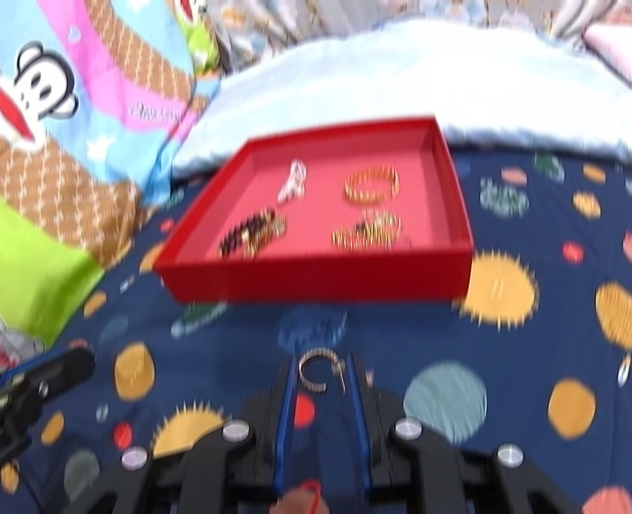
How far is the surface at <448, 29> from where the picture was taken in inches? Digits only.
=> 31.8
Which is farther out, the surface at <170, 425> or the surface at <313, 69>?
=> surface at <313, 69>
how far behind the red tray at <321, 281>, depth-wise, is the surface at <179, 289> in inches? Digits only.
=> 1.6
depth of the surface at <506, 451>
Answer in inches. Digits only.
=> 2.4
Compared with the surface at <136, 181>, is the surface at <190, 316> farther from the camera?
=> no
